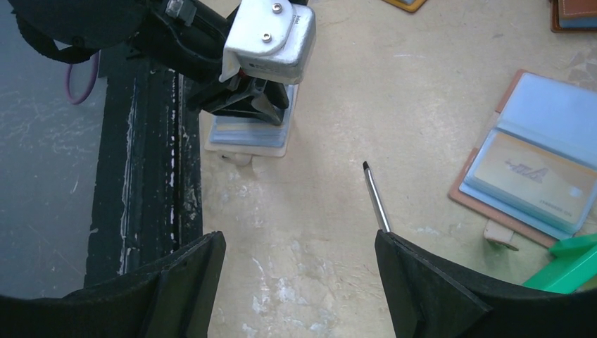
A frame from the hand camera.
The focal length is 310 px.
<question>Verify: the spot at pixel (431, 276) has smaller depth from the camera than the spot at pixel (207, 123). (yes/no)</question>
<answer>Yes.</answer>
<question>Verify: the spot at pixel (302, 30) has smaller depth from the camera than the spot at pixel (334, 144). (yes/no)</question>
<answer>Yes.</answer>
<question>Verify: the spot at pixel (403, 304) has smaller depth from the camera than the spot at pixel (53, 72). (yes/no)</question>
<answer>Yes.</answer>
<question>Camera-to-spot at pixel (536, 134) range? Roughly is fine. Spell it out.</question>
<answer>Eleven inches.</answer>
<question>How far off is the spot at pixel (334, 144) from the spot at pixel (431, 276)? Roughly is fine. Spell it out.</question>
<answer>Ten inches.</answer>
